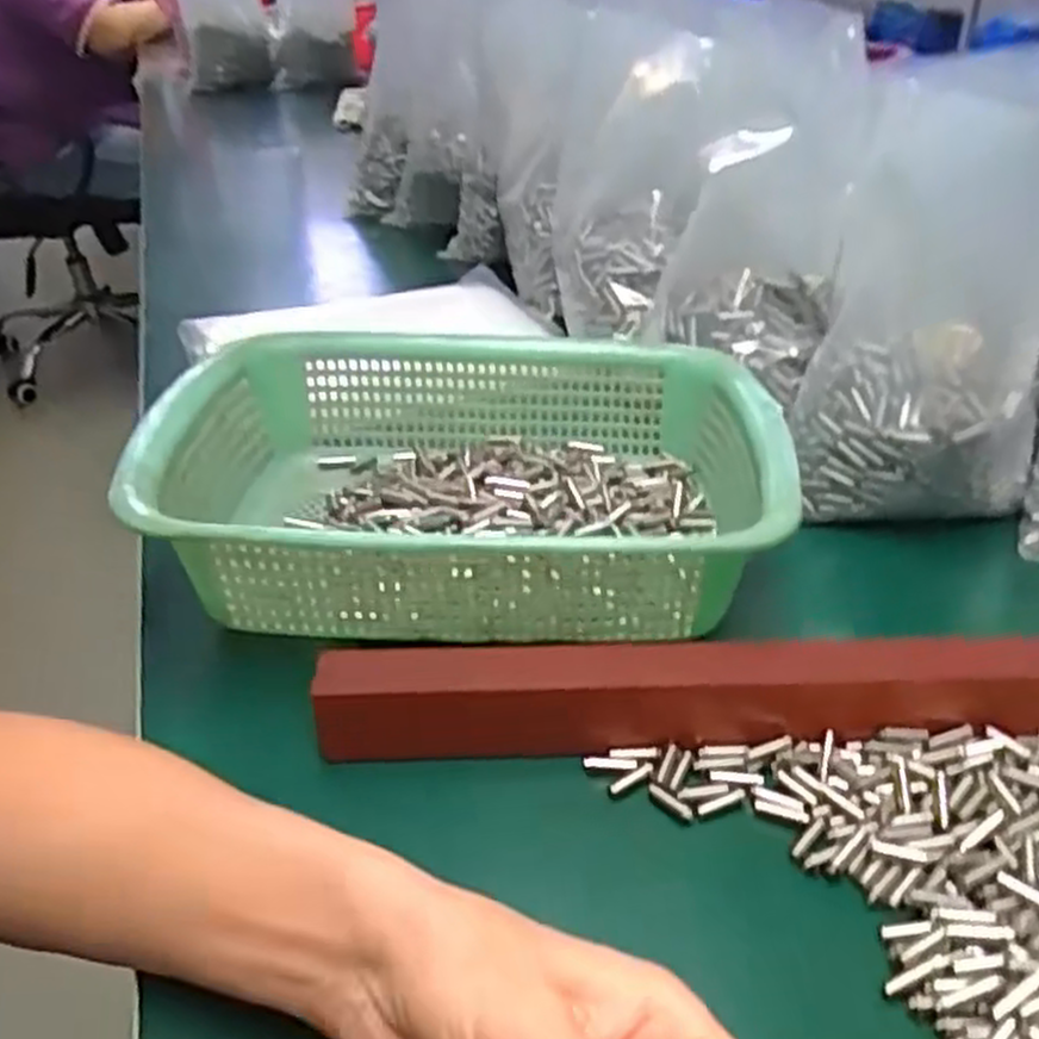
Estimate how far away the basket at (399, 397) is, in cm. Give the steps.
Opposite edges: (111, 485), (799, 485)
Actual span ≈ 35.5 cm
Apparent span = 799 - 111 = 688 px
Focal length ≈ 950 px
Distance from the camera = focal length * actual span / apparent span = 950 * 35.5 / 688 = 49.0 cm
